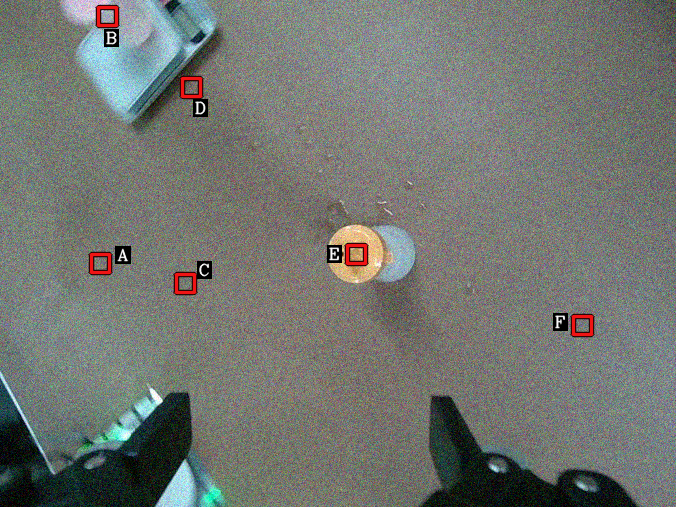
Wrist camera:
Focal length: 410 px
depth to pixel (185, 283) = 24.0 in
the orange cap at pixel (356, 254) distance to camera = 14.0 in
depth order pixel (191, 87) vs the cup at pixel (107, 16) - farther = pixel (191, 87)
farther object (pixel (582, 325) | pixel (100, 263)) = pixel (100, 263)
